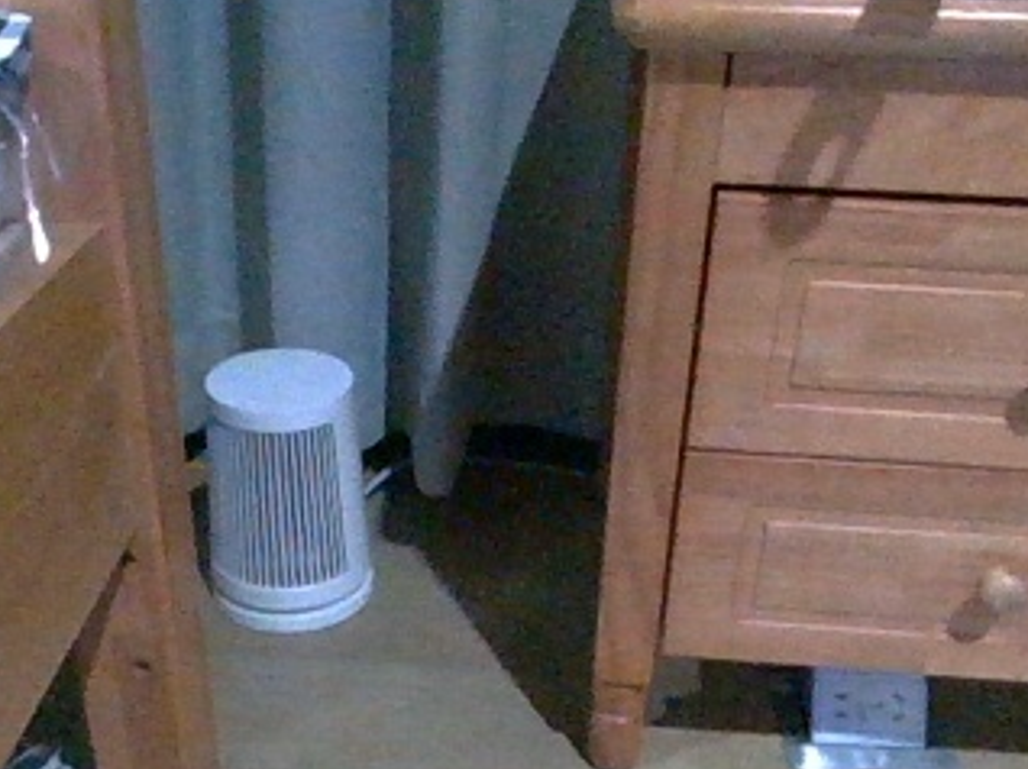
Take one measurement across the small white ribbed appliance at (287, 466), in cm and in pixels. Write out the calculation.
Actual size ~ 20.9 cm
Endpoints: (284, 349), (292, 630)
Apparent size = sqrt((292 - 284)**2 + (630 - 349)**2) = 281 px
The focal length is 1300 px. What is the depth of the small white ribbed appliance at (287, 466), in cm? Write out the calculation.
Distance from the camera = focal length * actual size / apparent size = 1300 * 20.9 / 281 = 96.7 cm
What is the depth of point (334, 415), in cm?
91.8
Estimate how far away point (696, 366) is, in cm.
70.7
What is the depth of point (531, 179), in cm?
98.5
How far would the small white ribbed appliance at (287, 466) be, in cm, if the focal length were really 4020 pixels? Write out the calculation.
Distance from the camera = focal length * actual size / apparent size = 4020 * 20.9 / 281 = 299.0 cm
